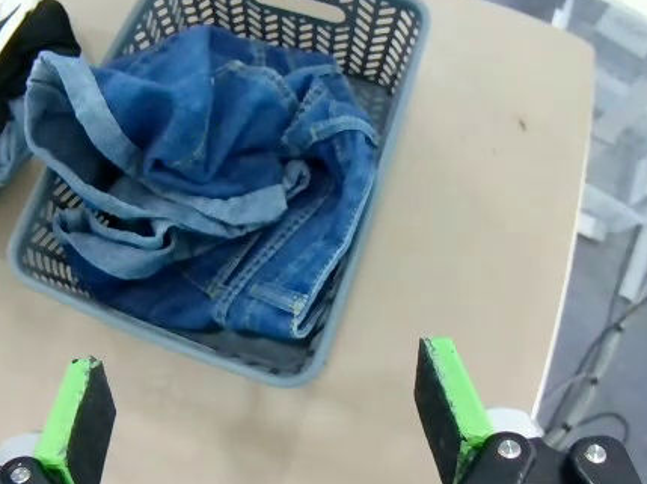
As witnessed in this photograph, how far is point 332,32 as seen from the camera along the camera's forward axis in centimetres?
45.6

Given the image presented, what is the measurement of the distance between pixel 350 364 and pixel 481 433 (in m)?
0.349

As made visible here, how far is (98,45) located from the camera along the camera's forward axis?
51.6 cm

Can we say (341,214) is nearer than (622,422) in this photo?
Yes

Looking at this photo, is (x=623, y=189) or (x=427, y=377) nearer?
(x=427, y=377)

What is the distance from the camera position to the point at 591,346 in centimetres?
134.4

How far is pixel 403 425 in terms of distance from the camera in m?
0.431

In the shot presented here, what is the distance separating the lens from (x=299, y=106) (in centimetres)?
40.5

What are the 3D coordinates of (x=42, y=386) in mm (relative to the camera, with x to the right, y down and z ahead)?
(-243, 129, 425)

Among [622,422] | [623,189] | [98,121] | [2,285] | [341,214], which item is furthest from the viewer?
[623,189]

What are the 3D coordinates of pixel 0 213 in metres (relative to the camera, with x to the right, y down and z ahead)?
(-0.309, -0.025, 0.464)

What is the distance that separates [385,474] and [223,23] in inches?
16.89

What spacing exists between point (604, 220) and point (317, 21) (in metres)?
1.258

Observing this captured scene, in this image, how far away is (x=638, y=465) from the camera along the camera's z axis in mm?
1257

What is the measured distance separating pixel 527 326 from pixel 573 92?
0.824 feet

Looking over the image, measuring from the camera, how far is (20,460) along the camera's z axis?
0.285 ft

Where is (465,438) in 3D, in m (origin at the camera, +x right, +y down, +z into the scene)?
(0.028, 0.038, 0.101)

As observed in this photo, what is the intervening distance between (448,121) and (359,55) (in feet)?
0.347

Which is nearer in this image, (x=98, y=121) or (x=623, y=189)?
(x=98, y=121)

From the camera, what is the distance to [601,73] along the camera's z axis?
1.418 m

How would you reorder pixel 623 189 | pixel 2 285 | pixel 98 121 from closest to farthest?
pixel 98 121 → pixel 2 285 → pixel 623 189

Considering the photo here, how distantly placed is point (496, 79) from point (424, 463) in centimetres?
36.9

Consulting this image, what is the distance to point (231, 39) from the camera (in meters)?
0.455
